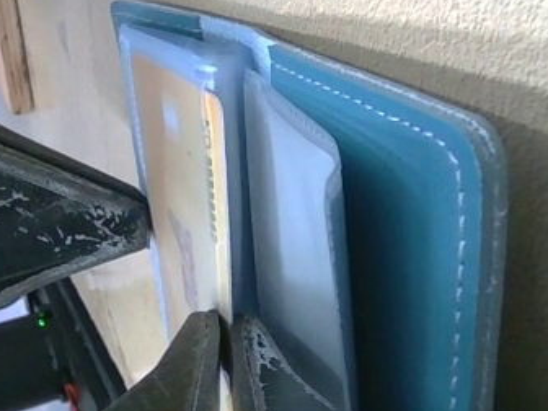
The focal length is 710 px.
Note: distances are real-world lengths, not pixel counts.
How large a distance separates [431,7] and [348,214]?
31 millimetres

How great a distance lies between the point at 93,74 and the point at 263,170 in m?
0.164

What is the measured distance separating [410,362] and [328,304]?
0.014 metres

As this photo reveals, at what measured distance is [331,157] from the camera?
0.095 m

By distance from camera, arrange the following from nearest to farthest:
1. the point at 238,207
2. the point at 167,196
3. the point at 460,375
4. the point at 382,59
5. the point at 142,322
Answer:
1. the point at 460,375
2. the point at 382,59
3. the point at 238,207
4. the point at 167,196
5. the point at 142,322

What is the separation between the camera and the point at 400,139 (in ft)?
0.285

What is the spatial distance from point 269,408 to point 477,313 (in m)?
0.029

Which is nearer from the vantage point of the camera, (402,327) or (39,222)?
(402,327)

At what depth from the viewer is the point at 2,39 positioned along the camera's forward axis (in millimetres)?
392

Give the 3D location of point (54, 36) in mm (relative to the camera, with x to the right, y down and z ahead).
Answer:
(-100, -77, 318)

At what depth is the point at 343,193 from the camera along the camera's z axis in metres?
0.102

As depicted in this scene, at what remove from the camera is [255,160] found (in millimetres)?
126

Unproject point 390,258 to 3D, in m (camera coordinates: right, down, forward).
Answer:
(0.015, 0.007, 0.095)

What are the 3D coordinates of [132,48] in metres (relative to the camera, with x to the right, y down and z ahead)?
(-0.036, -0.040, 0.177)

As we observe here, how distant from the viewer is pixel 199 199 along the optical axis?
145 mm

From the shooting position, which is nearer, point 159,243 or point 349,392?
point 349,392

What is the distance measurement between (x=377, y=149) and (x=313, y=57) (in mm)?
24

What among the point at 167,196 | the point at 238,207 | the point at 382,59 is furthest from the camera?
the point at 167,196

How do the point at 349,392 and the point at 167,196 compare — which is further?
the point at 167,196

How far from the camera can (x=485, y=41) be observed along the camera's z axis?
0.285 ft

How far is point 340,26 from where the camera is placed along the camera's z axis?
114 mm

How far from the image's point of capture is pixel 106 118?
0.873 ft

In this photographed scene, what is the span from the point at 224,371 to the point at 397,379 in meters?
0.043
